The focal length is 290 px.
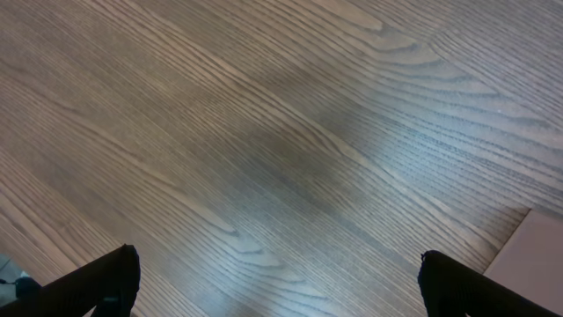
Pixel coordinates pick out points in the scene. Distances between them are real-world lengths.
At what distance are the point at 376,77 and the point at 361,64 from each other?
2.0 cm

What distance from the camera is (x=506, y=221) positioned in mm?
288

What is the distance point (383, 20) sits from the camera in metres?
0.29

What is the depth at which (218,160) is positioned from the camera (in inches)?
13.68

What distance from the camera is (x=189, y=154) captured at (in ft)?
1.17

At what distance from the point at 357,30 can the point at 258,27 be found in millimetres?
110

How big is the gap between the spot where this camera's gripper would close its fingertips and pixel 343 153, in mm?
234

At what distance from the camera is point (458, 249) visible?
300 mm

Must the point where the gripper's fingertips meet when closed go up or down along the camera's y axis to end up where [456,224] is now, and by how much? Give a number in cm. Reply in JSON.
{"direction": "down", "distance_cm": 3.5}

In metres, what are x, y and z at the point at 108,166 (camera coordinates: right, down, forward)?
(-0.234, 0.010, 0.382)

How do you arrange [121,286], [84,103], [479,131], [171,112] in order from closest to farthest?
[121,286] → [479,131] → [171,112] → [84,103]

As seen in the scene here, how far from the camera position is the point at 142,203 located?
0.38 m

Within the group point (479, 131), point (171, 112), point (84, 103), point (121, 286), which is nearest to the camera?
point (121, 286)

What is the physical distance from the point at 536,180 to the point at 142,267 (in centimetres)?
47.2

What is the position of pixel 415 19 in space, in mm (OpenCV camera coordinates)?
(135, -142, 287)

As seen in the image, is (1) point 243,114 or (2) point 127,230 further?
(2) point 127,230

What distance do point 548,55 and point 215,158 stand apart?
35.5 cm

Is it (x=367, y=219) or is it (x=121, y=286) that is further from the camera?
(x=367, y=219)

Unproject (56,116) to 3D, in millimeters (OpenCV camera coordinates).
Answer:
(-313, -60, 392)

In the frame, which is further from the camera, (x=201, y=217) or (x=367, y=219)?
(x=201, y=217)

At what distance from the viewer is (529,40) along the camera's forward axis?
0.27m

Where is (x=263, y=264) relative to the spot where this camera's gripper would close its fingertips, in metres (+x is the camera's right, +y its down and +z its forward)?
(-0.022, 0.094, 0.254)

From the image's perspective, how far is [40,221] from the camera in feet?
1.36

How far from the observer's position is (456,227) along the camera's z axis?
0.30m

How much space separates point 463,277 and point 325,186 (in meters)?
0.25

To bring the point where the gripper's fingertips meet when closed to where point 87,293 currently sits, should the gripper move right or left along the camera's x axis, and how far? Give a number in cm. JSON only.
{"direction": "left", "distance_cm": 4.8}

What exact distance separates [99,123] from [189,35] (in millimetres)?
170
